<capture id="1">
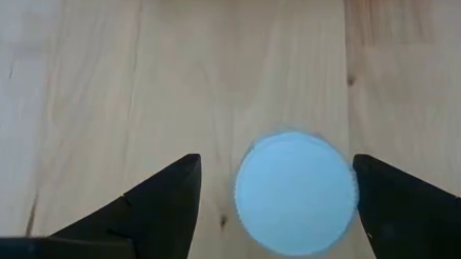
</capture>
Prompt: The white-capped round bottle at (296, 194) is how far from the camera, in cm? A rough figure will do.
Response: 7 cm.

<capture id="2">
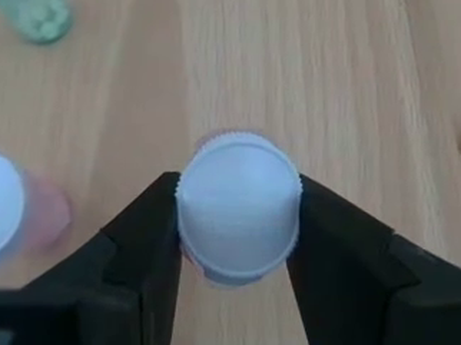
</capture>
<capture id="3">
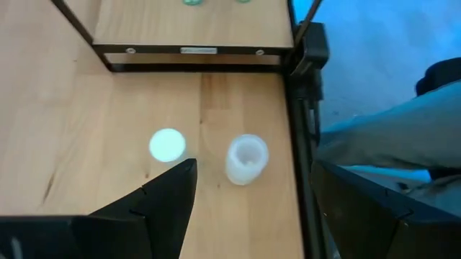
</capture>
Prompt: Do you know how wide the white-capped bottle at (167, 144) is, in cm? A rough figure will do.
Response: 3 cm.

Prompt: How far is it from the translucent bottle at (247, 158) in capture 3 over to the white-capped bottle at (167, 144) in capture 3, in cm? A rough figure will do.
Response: 6 cm.

